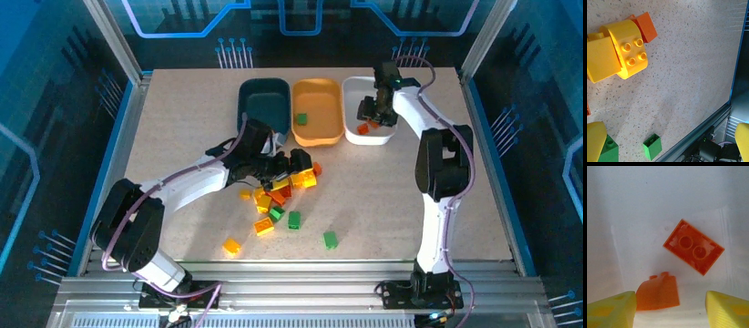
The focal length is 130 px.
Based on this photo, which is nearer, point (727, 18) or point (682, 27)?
point (682, 27)

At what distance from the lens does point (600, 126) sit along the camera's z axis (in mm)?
87

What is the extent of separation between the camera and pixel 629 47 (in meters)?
0.136

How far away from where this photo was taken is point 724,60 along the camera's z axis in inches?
17.97

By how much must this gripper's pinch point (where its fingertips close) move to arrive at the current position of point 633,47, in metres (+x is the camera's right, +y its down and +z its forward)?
(-0.039, -0.070, 0.049)

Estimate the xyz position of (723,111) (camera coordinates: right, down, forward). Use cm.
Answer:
(25.1, 13.9, 59.0)

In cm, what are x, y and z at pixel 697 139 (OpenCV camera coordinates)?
(9.6, 19.3, 43.0)

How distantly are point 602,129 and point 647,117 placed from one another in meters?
0.153

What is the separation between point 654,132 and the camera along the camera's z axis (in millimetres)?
263

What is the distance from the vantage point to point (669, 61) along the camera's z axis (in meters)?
0.250

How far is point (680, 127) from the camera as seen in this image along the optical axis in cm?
33.7

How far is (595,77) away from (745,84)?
646 mm

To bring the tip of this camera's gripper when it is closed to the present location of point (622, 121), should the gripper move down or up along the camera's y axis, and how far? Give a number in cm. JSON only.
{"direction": "down", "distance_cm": 2.8}

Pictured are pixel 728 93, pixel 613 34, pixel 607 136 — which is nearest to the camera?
pixel 613 34

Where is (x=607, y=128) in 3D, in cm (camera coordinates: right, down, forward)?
(-8.5, 6.7, 18.5)

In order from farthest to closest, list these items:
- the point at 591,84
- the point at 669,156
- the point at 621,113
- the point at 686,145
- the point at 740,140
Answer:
the point at 686,145 → the point at 669,156 → the point at 621,113 → the point at 591,84 → the point at 740,140

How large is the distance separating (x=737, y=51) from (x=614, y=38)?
54.9 centimetres

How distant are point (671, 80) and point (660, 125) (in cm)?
9.6

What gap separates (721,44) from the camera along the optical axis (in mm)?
414

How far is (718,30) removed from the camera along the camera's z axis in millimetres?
372

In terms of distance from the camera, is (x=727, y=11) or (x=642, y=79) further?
(x=727, y=11)

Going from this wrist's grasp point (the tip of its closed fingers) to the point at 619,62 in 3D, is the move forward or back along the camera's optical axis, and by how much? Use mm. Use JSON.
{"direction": "forward", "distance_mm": 52}

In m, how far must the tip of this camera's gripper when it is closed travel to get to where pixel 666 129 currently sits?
0.214

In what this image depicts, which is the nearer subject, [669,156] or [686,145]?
[669,156]

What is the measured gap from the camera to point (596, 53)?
12.4 centimetres

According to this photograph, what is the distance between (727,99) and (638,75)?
0.513 m

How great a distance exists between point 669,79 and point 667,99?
44 millimetres
